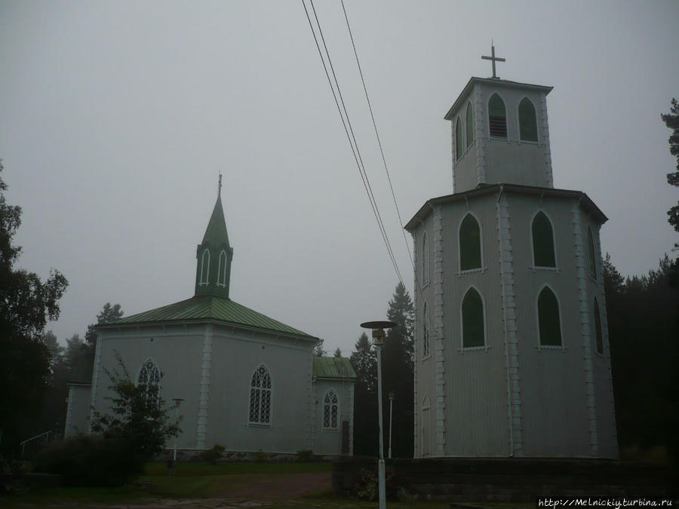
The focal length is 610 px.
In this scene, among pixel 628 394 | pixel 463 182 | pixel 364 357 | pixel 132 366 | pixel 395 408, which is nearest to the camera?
pixel 628 394

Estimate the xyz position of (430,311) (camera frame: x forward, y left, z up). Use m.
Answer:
(23.06, -3.43, -2.16)

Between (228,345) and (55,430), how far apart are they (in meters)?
47.0

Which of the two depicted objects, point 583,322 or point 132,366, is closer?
point 583,322

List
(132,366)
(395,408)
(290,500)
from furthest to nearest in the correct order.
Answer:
1. (395,408)
2. (132,366)
3. (290,500)

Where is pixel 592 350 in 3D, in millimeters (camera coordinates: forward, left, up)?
(20938, -8668, -3281)

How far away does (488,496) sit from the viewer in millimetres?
15781

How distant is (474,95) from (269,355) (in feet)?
57.3

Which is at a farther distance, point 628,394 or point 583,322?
point 583,322

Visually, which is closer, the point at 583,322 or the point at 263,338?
the point at 583,322

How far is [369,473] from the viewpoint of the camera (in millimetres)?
17125

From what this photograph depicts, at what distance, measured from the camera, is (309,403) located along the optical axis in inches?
1358

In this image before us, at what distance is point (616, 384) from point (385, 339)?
3024 cm

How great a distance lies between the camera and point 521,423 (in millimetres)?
19844

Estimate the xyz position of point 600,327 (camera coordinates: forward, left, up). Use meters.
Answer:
(22.48, -9.61, -2.69)

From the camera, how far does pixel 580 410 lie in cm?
2023

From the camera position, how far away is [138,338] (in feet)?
107

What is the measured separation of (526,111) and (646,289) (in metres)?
27.0

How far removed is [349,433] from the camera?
37.6m

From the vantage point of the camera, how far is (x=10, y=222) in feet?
94.3

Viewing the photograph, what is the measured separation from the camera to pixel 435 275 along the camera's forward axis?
2258cm

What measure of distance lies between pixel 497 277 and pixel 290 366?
53.2 feet

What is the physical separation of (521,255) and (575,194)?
3.18 metres
